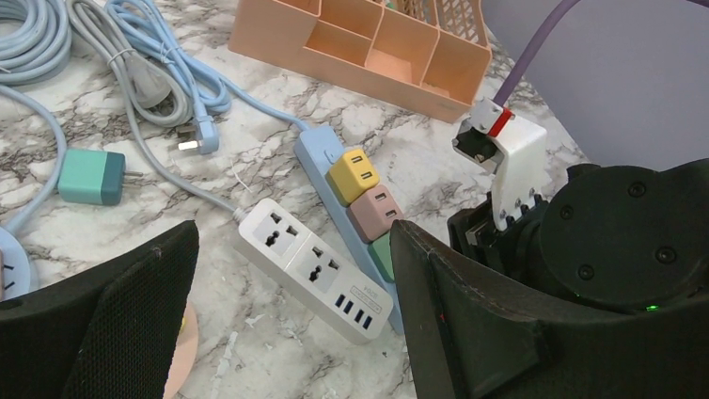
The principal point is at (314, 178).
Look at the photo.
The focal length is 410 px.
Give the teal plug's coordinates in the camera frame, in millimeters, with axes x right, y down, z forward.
-183, -8, 335
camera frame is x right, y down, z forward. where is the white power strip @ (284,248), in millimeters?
-26, 63, 363
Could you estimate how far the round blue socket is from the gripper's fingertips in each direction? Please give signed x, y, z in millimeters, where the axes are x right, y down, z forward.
-196, 52, 131
